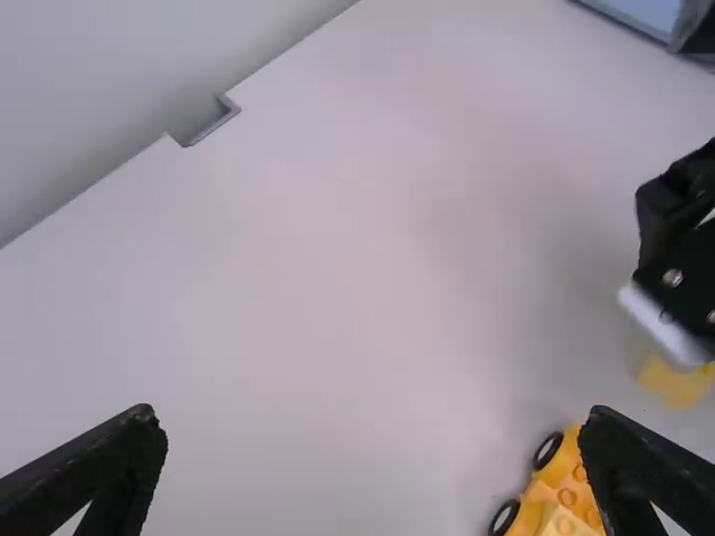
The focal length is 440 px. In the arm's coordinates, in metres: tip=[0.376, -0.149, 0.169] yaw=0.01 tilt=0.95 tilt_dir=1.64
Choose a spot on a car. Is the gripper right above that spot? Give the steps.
Car: at (555, 491)
Going straight down, the gripper lands at: (397, 477)
Error right in the picture ≈ 0.089 m
Error up in the picture ≈ -0.010 m
Picture right, in the arm's axes = (cos(yaw), sin(yaw)) = (cos(0.01), sin(0.01)) = (1.000, 0.010)
Picture up, in the arm's axes = (-sin(yaw), cos(yaw)) = (-0.010, 1.000)
Move = error right × picture right + error up × picture up = 0.089 × (1.000, 0.010) + (-0.010) × (-0.010, 1.000) = (0.089, -0.009) m
Target = tip + move = (0.376, -0.149) + (0.089, -0.009) = (0.465, -0.158) m
Distance to move = √(0.089² + (-0.009)²) = 0.089 m
Lined up (within 0.02 m)? 0.089 ≥ 0.02, so no
